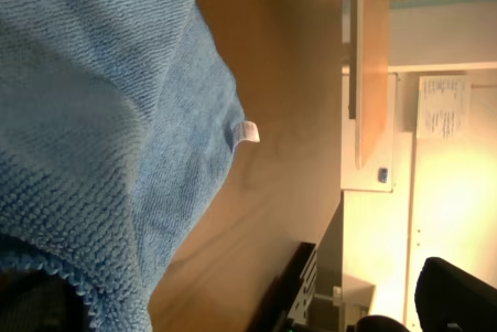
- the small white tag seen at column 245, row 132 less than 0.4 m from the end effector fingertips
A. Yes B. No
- A
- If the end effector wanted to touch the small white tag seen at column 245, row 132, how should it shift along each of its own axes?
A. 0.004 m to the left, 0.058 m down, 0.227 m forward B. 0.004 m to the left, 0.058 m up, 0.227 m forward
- A
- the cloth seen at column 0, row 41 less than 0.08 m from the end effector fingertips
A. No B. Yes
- A
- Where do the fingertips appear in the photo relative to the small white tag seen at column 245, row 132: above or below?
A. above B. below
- B
